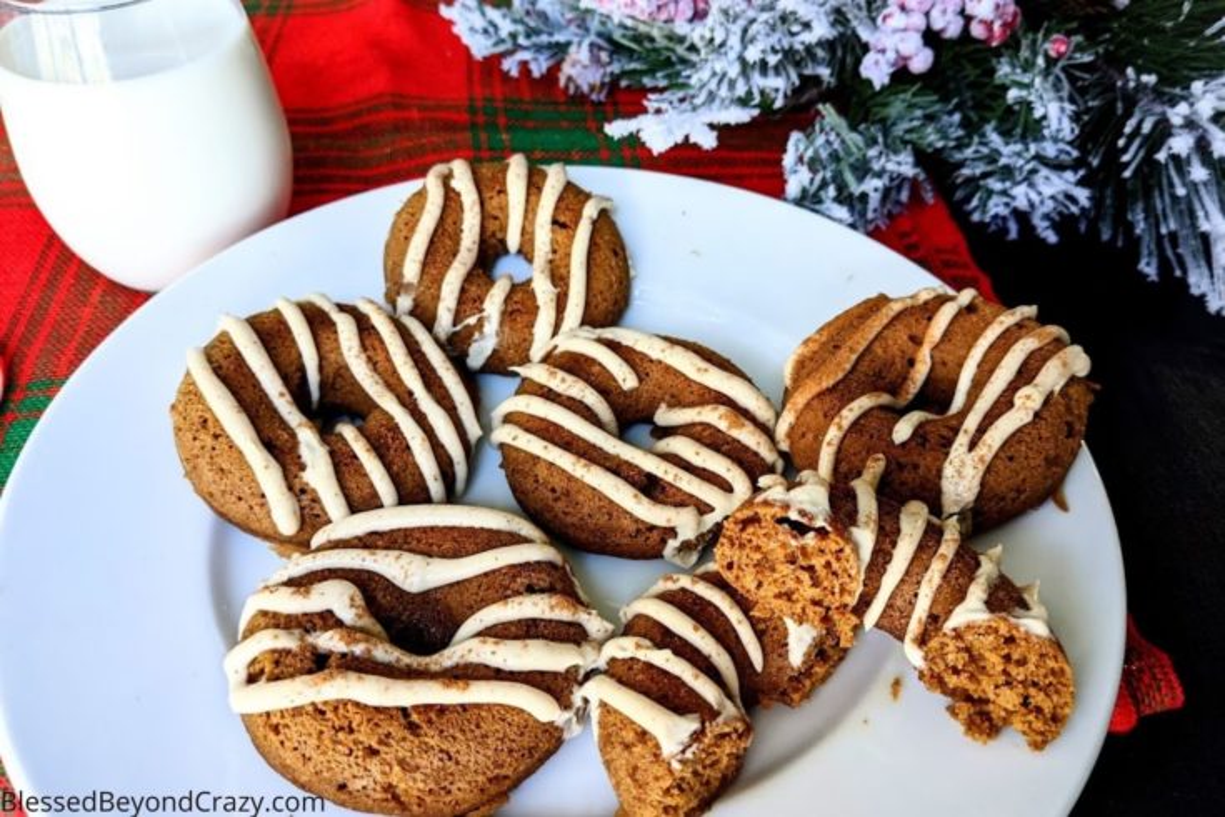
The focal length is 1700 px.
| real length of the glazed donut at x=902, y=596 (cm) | 8 |
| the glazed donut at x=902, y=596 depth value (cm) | 35 |
